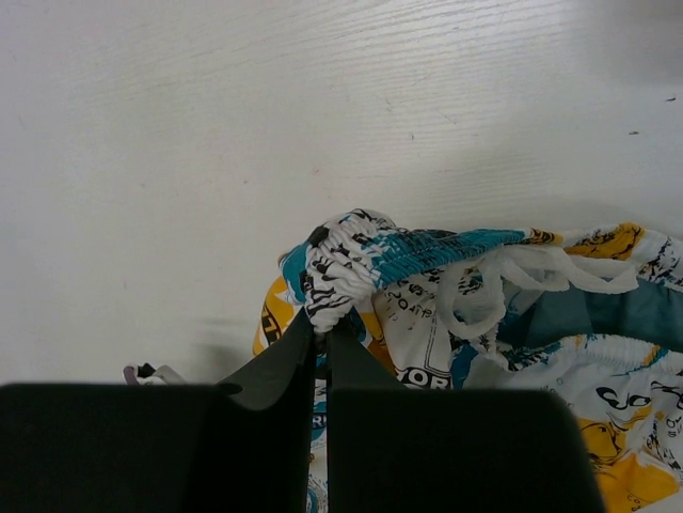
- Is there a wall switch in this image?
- No
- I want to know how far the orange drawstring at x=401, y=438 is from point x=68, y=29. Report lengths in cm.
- This image doesn't seem to have an orange drawstring in it.
- Give the pixel coordinates of the white drawstring.
- x=480, y=305
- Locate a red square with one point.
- I can't spot any red square.
- Which is farther out, point x=179, y=82 or the bunched elastic waistband at x=352, y=266?
- Point x=179, y=82, by depth.
